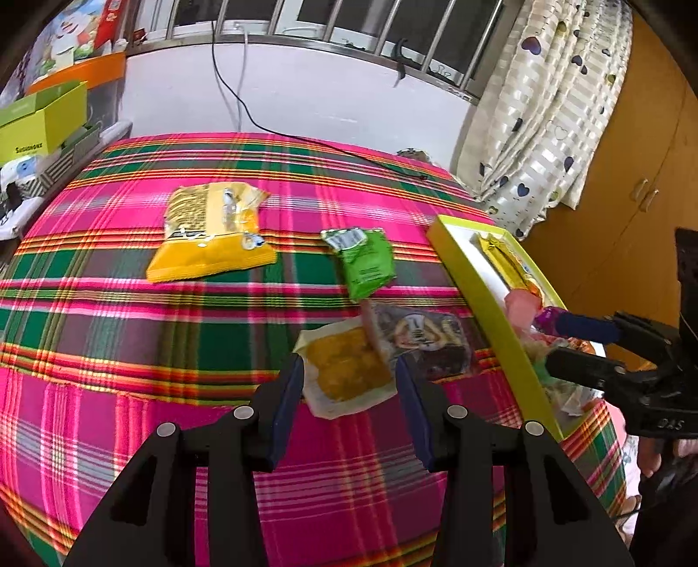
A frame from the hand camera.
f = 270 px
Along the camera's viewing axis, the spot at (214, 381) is 14.7 centimetres out.
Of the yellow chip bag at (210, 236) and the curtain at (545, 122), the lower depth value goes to the yellow chip bag.
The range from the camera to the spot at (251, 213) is 22.1 centimetres.
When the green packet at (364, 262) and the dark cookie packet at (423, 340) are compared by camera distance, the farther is the green packet.
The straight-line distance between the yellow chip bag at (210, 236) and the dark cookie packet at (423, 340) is 17.1 centimetres.
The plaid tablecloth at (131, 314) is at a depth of 15.2 centimetres.
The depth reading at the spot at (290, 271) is 22.5 centimetres.
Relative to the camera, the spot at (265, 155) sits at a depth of 37.0 centimetres.
